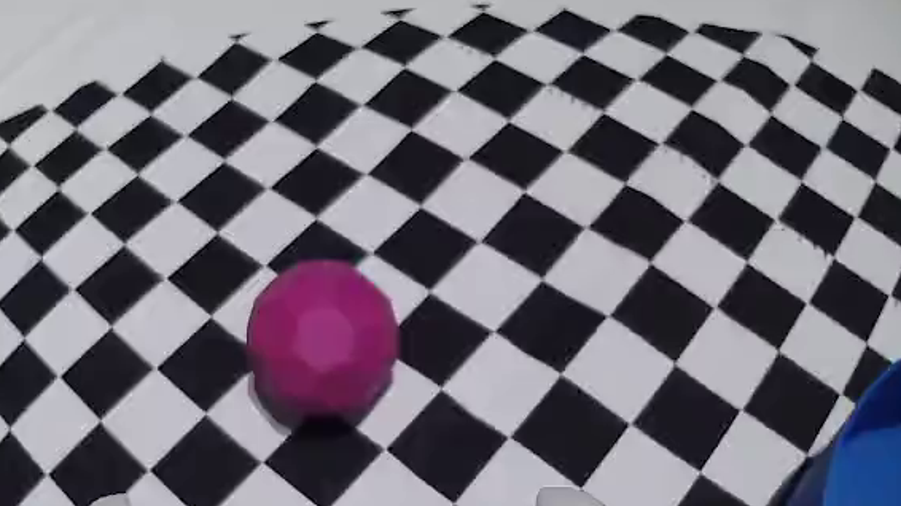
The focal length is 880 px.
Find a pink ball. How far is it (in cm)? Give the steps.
Pixel: (322, 338)
Edge pixels: (316, 259), (328, 418)
Apparent size = √((328 − 316)² + (418 − 259)²) = 159 px
True size ≈ 3.5 cm
Distance from the camera = focal length × true size ÷ apparent size = 880 × 3.5 ÷ 159 = 19.4 cm
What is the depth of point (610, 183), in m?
0.236
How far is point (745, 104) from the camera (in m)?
0.254
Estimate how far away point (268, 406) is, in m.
0.205
